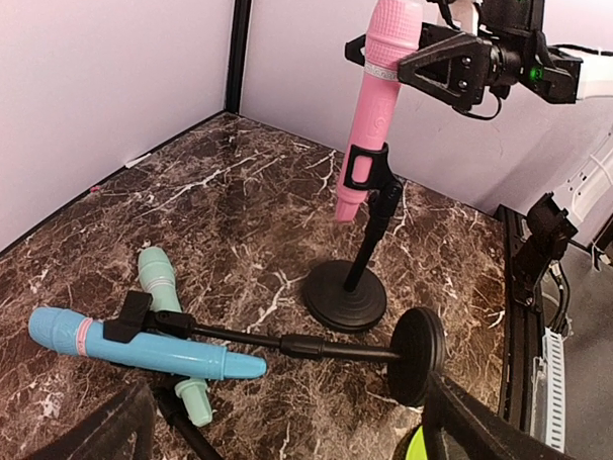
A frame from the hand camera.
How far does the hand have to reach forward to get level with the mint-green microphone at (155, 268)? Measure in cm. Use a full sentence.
The along-axis distance from the fingertips to the mint-green microphone at (155, 268) works out to 26.9 cm.
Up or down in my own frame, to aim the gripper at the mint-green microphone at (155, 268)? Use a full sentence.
For pointing at the mint-green microphone at (155, 268), the required vertical shift in the gripper's own frame is down.
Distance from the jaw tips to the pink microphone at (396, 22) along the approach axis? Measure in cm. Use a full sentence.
The approach-axis offset between the TCP and the pink microphone at (396, 22) is 20.9 cm.
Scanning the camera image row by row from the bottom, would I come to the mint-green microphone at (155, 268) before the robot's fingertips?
No.
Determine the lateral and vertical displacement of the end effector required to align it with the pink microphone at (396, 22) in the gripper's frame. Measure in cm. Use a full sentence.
Before approaching the pink microphone at (396, 22), the arm must first move 8.5 cm to the right and 13.3 cm up.
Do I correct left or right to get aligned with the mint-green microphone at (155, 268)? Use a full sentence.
The lateral correction needed for the mint-green microphone at (155, 268) is to the left.
